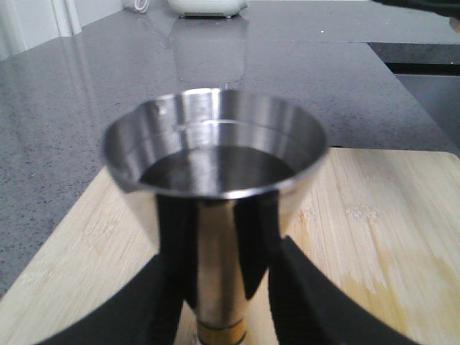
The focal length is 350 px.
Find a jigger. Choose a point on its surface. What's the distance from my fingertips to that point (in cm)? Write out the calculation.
Where the fingertips would meet: pixel (229, 258), depth ≈ 11.6 cm
Jigger: pixel (211, 165), depth ≈ 9.3 cm
Ahead = object depth - fingertip depth = 9.3 - 11.6 = -2.3 cm
Right of the fingertips ≈ -0.5 cm
Down from the fingertips ≈ -3.1 cm
Distance = sqrt(ahead^2 + right^2 + down^2) = sqrt((-2.3)^2 + (-0.5)^2 + (-3.1)^2) = 3.9 cm
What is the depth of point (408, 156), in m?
0.29
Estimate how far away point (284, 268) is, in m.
0.10
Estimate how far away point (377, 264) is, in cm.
18.9
